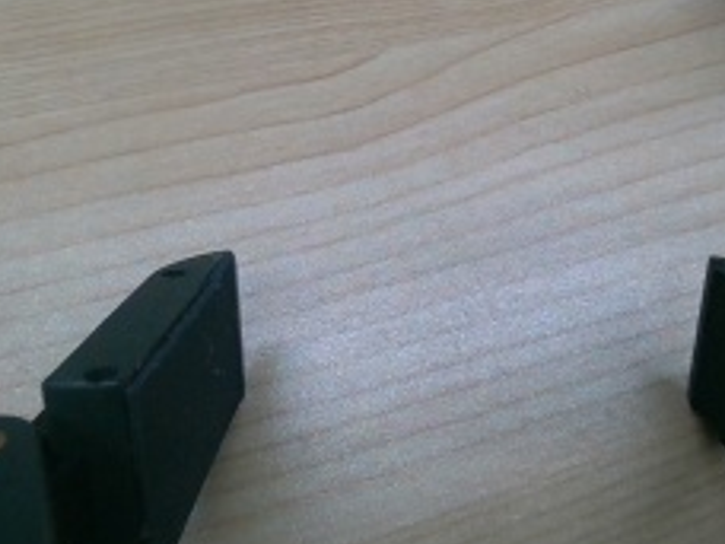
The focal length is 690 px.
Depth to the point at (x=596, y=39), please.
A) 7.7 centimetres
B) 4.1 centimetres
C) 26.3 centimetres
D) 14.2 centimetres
D
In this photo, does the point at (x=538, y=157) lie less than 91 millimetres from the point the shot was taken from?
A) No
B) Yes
A
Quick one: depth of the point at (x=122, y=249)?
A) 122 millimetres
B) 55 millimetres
A
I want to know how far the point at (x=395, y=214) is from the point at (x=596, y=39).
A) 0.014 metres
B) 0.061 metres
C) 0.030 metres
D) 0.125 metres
B
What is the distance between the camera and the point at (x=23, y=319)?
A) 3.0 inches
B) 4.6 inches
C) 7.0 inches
B
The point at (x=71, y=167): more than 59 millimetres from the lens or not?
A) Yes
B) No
A
